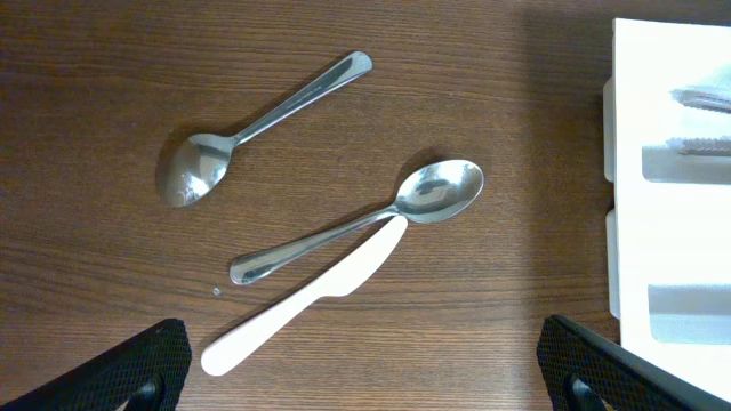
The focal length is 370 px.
Let me know the depth of point (321, 240). Answer in a sentence. Answer: The depth is 27.4 cm.
Checking: how far is point (620, 55) from my camera right now? Answer in a sentence. Answer: It's about 24.3 cm away.
Depth reading at point (480, 83)? Tell me briefly. Answer: 29.4 cm or so.
Give the depth of point (443, 260) relative to the camera. Tell me briefly. Answer: Close to 27.7 cm.
